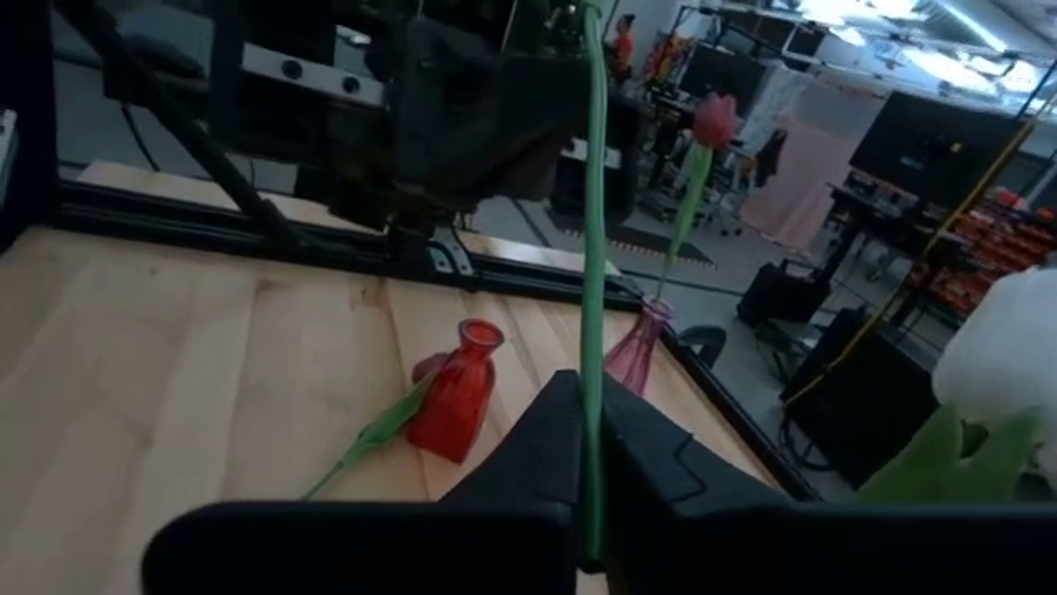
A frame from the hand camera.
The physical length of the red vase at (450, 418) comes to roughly 11.4 cm.
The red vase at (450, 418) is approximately 4.3 cm in width.
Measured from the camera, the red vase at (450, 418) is 42.5 cm away.
